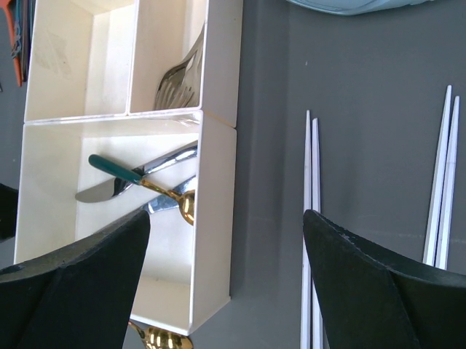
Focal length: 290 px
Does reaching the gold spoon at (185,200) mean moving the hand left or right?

left

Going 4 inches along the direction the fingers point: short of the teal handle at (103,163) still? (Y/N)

Y

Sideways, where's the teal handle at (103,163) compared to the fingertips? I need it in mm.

left 145

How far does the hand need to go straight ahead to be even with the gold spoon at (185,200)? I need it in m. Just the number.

0.084

